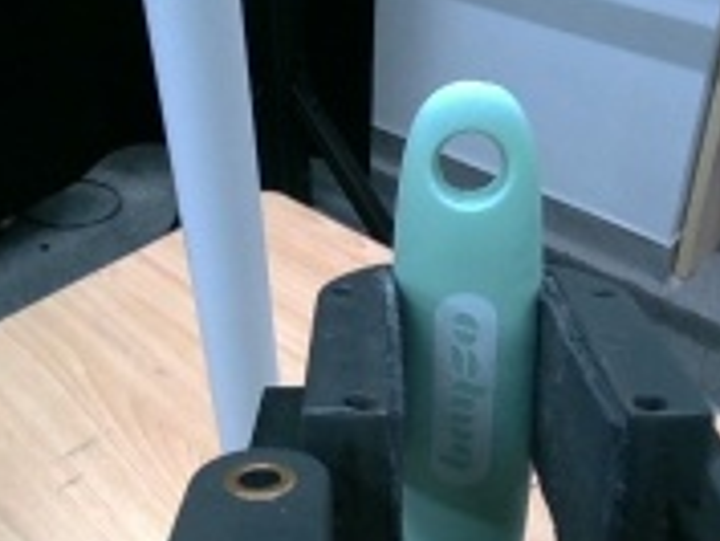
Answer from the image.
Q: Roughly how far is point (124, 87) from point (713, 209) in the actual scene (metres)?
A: 1.156 metres
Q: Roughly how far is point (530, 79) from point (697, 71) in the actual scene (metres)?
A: 0.325 metres
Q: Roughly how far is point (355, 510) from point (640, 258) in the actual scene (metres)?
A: 1.655 metres
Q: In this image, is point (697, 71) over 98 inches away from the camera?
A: no
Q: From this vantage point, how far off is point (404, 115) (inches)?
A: 74.8 inches
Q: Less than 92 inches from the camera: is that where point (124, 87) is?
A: yes
